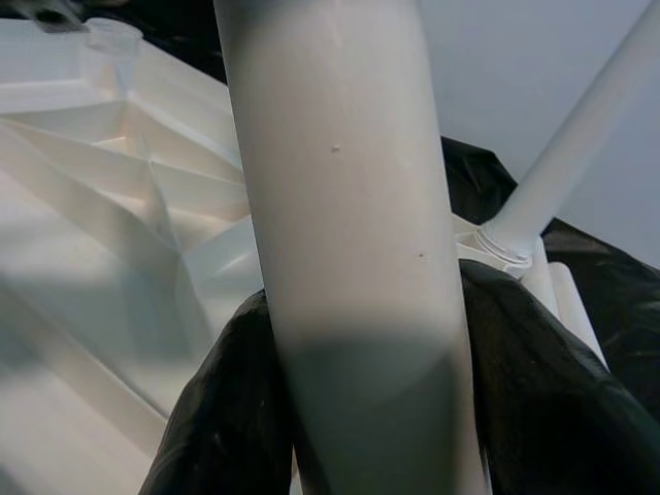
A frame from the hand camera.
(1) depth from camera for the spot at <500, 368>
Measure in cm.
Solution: Around 6.3 cm.
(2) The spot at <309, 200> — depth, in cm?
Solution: Depth: 6.5 cm.
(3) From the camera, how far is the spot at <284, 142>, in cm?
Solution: Approximately 6.4 cm.
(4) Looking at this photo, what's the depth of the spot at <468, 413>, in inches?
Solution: About 2.7 in from the camera.
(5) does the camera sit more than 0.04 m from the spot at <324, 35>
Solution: Yes.
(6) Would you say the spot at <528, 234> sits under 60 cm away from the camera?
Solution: Yes.
